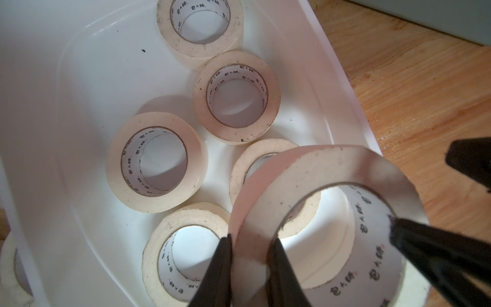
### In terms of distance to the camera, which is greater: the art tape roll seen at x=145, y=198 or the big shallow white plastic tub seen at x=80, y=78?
It's the big shallow white plastic tub.

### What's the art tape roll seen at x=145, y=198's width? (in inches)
4.6 in or so.

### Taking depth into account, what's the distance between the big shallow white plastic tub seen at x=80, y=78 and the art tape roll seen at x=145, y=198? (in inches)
Just about 7.7 in.

